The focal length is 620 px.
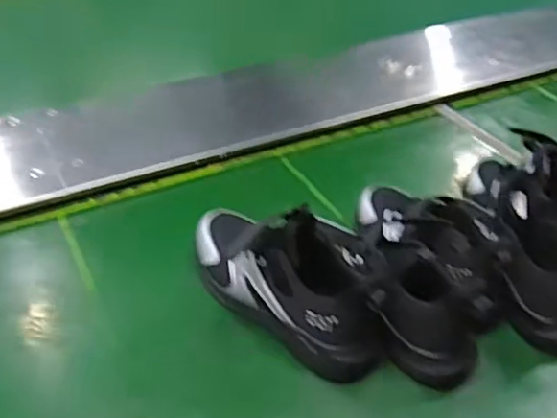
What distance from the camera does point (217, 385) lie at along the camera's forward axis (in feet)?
2.216

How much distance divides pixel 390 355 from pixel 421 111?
59.0 cm

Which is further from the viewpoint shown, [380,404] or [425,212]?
[425,212]

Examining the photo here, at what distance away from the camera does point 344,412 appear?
24.01 inches

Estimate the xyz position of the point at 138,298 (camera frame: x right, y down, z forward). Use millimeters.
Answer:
(-175, 112, 772)

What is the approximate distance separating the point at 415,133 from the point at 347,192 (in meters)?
0.150

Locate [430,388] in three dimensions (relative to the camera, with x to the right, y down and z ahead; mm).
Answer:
(153, 181, 634)

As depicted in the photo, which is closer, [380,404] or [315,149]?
[380,404]

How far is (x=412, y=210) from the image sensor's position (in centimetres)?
72.0

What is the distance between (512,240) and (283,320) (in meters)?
0.261

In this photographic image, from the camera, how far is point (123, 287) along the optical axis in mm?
778

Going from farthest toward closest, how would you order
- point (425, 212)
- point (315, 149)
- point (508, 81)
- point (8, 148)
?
1. point (508, 81)
2. point (315, 149)
3. point (8, 148)
4. point (425, 212)

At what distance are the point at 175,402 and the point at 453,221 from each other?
1.190 feet

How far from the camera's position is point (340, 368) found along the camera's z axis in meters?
0.632

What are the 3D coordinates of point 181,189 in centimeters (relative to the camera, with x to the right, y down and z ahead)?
(-14.2, -2.9, 90.7)

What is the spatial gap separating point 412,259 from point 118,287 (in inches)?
14.58

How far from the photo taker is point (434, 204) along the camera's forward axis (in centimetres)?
71.2

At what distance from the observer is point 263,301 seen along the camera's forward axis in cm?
66.6

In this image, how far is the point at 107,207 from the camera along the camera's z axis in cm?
86.4

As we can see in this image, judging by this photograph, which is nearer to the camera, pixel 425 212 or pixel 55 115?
pixel 425 212

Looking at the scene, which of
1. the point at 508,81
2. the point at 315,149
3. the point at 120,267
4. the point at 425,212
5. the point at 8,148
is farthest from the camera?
the point at 508,81

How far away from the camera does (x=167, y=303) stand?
77.7 centimetres

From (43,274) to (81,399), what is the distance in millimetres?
184
